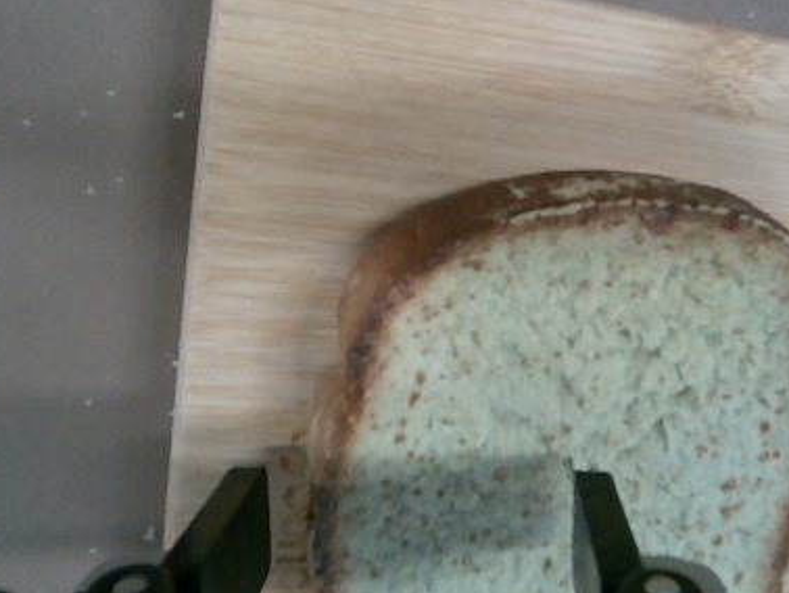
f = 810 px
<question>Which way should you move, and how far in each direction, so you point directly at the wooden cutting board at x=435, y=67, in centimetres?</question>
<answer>The end effector points straight at the wooden cutting board at x=435, y=67 after shifting 0.3 cm right and 8.8 cm up.</answer>
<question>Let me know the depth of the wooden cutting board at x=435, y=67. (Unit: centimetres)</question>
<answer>The distance from the camera to the wooden cutting board at x=435, y=67 is 15.1 cm.</answer>
